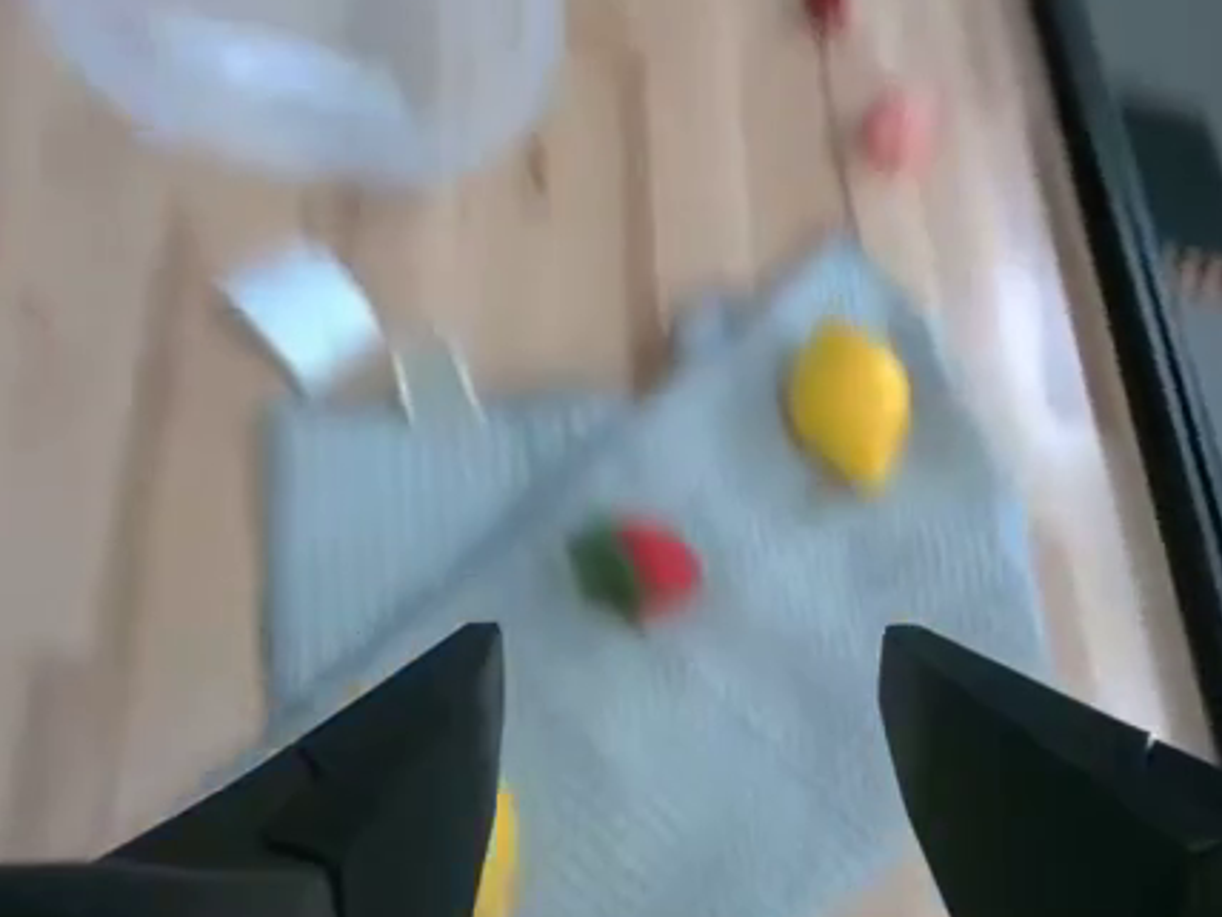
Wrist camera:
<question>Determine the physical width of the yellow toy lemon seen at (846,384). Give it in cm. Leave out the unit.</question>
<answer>4.6</answer>
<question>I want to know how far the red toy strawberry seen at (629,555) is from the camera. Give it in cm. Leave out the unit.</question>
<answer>30.7</answer>
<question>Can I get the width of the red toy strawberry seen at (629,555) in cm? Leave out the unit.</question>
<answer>3.8</answer>
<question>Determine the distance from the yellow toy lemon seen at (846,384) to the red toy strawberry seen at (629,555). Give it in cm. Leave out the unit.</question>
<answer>10.4</answer>
